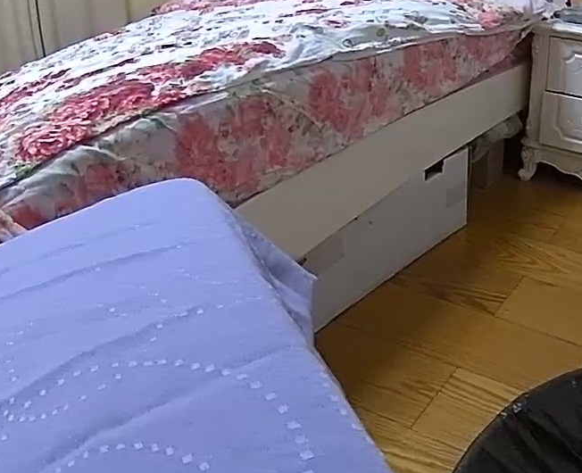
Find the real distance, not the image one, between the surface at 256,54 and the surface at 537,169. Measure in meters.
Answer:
1.228
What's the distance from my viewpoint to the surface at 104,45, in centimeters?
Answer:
153.3
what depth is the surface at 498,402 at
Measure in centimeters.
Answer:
93.5
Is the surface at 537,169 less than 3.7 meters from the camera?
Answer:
Yep.
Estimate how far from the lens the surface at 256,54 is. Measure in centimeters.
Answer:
89.0
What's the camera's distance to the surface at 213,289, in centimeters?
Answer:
26.1
